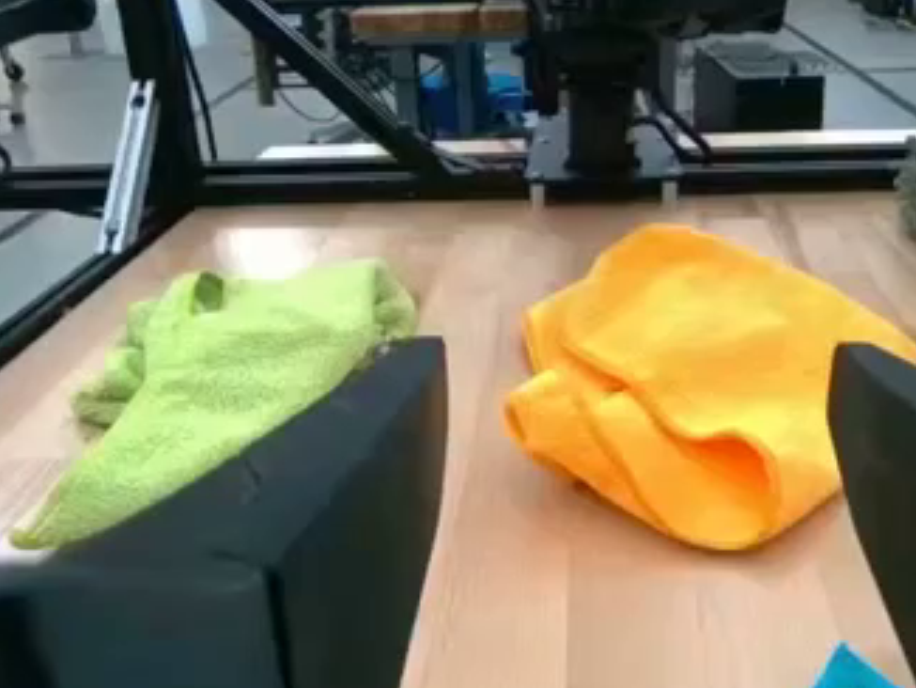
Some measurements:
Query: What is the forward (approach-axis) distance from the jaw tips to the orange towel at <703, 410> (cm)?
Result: Approx. 27.6cm.
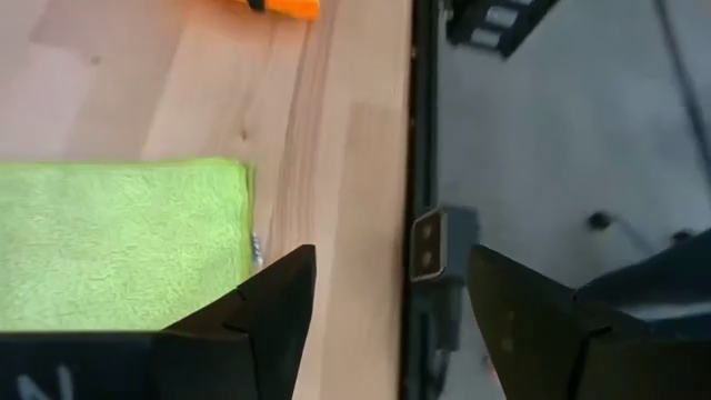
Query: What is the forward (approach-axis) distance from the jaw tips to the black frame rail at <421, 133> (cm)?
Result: Approx. 20.9cm.
